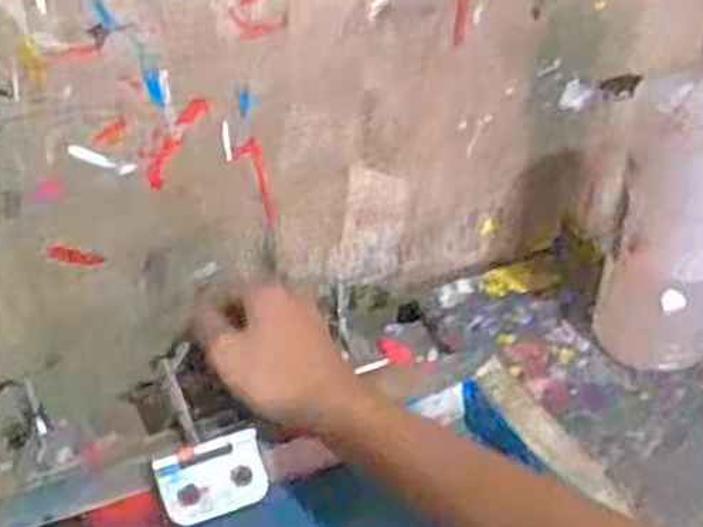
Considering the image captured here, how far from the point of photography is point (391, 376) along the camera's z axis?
0.639m

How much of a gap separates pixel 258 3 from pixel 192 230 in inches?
6.40

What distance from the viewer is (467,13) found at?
2.106 feet

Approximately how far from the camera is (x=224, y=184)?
2.131 feet

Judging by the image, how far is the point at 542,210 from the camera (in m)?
0.754

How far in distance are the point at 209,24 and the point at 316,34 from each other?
0.069m

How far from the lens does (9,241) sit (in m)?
0.613

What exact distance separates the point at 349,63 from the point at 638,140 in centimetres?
18.9

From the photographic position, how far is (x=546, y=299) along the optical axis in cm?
73.8

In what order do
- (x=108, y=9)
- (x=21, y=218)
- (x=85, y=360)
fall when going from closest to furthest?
1. (x=108, y=9)
2. (x=21, y=218)
3. (x=85, y=360)

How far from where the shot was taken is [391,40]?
634mm

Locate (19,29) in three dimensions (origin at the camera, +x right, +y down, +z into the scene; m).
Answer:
(-0.181, -0.128, 0.540)

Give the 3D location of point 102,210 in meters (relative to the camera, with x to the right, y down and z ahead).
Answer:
(-0.158, -0.034, 0.628)

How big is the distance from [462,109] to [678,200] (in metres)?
0.167

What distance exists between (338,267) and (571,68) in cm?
22.2

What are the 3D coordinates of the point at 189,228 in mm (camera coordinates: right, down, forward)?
(-109, -23, 662)

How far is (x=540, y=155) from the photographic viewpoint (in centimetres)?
72.9

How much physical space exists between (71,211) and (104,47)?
0.367 feet

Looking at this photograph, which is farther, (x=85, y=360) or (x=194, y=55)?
(x=85, y=360)

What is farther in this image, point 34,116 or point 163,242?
point 163,242

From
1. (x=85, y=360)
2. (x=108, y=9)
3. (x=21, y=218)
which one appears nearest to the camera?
(x=108, y=9)

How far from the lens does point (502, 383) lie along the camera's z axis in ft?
2.051

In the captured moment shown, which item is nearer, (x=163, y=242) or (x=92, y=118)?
(x=92, y=118)
